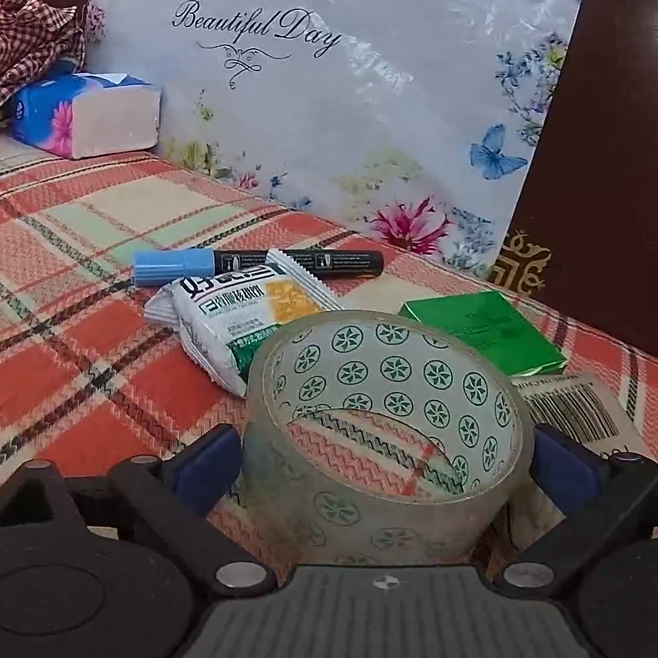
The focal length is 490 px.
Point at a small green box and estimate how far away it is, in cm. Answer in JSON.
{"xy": [482, 319], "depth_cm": 23.2}
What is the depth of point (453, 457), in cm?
17.0
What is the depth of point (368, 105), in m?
0.318
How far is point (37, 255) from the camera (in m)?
0.210
